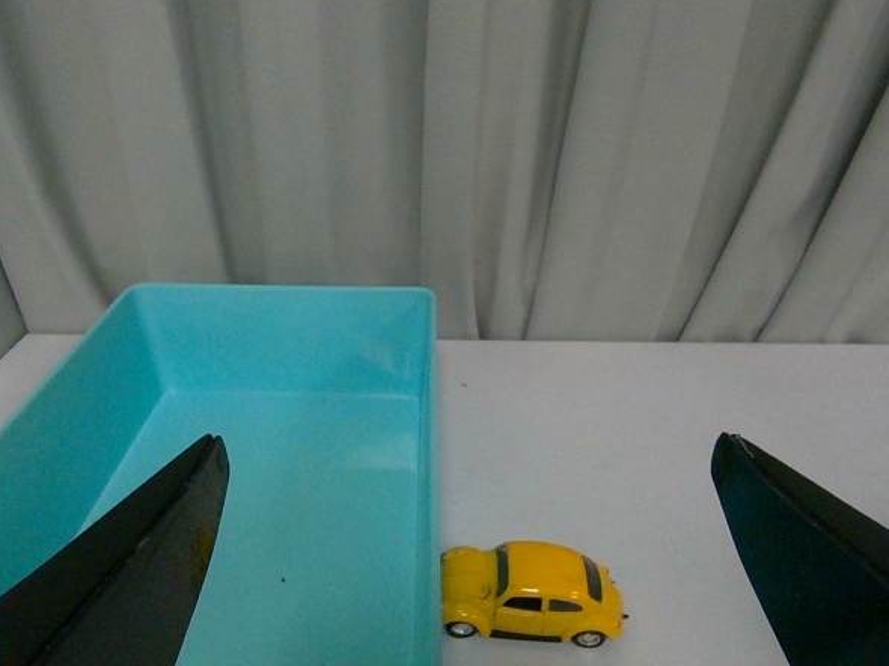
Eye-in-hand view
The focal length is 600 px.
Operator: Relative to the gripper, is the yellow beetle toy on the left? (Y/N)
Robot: N
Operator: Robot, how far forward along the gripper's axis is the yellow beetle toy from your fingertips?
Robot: 120 millimetres
